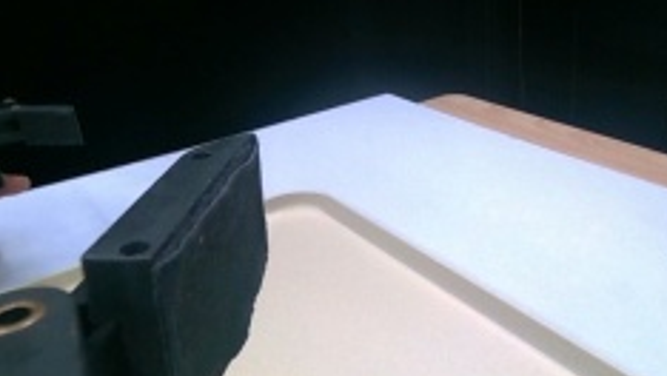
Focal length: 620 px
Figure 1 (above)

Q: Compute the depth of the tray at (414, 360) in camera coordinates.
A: ~30.9 cm
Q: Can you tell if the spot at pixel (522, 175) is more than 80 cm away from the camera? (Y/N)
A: N
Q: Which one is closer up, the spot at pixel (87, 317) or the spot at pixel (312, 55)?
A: The spot at pixel (87, 317)
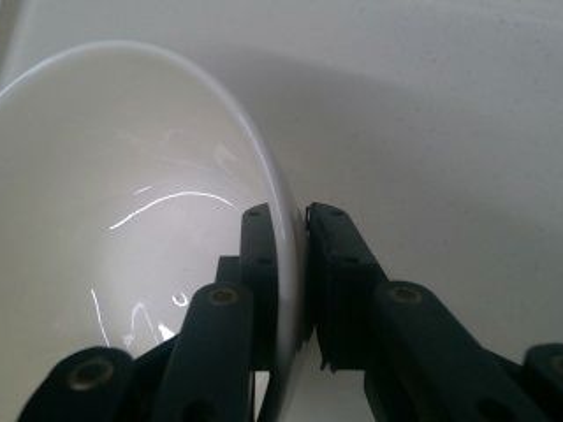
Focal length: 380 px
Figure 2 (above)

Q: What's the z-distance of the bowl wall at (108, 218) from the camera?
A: ~16.1 cm
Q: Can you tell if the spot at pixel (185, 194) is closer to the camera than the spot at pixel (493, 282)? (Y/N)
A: N
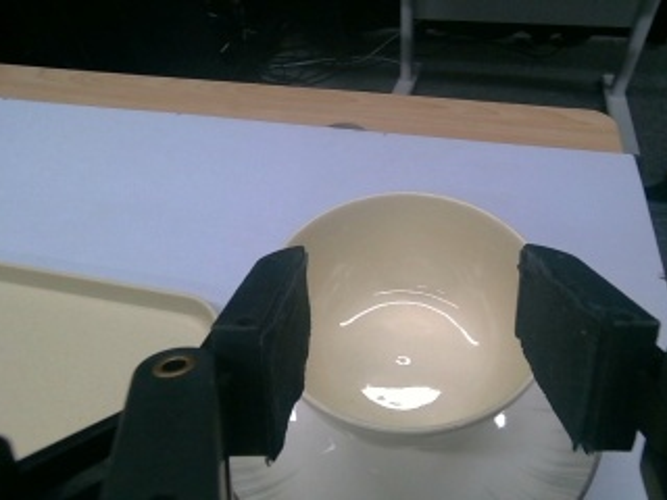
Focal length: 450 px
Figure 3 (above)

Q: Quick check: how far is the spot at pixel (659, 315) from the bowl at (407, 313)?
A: ~14.6 cm
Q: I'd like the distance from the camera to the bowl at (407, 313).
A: ~24.0 cm
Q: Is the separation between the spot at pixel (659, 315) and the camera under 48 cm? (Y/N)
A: Y
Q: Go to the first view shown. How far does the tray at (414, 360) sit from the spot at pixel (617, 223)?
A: ~18.6 cm
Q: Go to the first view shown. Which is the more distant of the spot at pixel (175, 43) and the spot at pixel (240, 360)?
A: The spot at pixel (175, 43)
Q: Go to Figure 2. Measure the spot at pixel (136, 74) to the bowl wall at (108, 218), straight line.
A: ~7.8 cm
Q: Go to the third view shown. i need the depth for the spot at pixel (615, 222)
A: ~29.1 cm
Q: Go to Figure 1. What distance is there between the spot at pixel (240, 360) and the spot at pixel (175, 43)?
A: ~76.7 cm
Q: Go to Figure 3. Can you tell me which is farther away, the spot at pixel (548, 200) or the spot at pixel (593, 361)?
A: The spot at pixel (548, 200)
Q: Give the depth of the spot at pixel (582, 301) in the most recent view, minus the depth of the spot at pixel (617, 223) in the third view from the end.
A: -33.2 cm
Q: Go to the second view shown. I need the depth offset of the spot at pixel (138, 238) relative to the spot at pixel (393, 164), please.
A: ~3.3 cm
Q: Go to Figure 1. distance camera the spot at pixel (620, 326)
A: ~31.0 cm
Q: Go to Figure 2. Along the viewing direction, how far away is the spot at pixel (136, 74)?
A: ~10.4 cm
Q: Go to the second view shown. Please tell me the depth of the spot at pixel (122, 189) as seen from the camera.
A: ~15.6 cm
